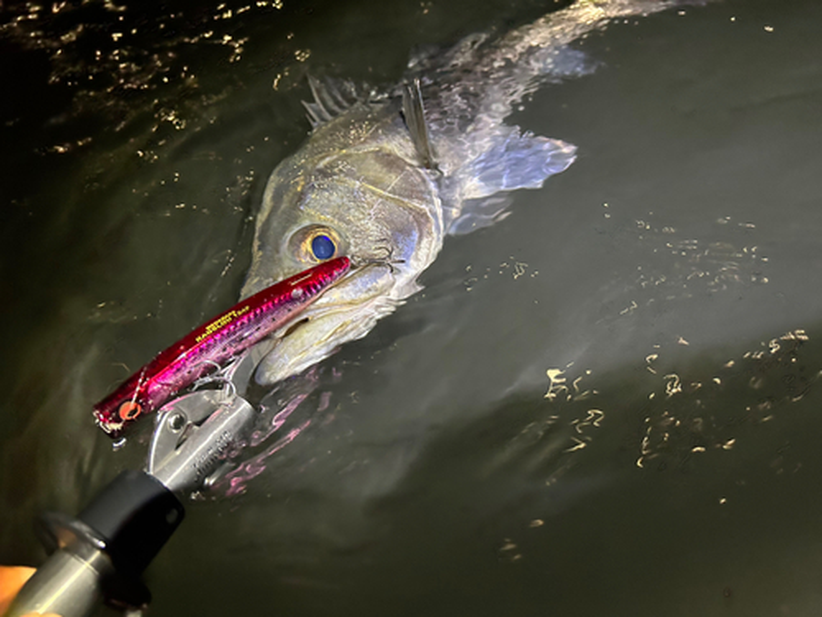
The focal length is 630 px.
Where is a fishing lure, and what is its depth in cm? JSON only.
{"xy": [216, 346], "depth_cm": 25.6}
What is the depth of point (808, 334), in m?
0.272
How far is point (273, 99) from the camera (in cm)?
37.8
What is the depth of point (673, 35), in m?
0.338
